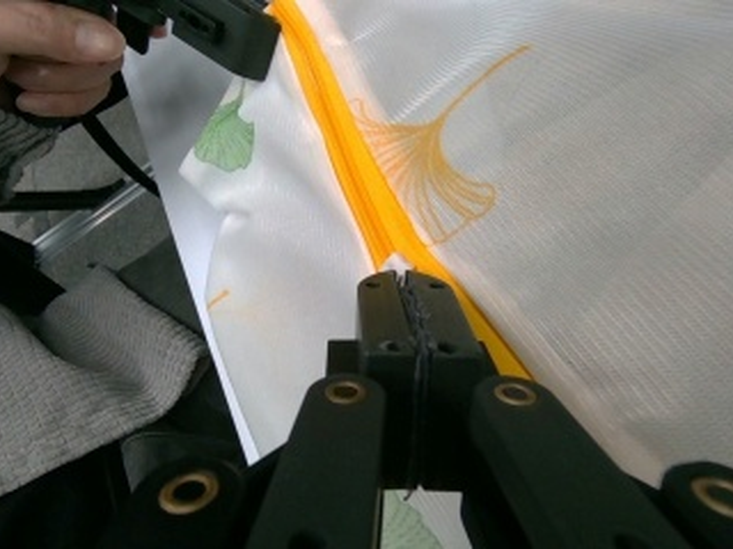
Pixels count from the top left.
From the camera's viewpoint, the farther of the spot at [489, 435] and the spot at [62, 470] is the spot at [62, 470].
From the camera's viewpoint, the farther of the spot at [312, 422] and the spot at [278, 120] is the spot at [278, 120].
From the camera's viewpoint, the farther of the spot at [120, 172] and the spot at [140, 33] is the spot at [120, 172].
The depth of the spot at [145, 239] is 46.4 inches.
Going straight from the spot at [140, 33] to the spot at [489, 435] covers 8.7 inches.
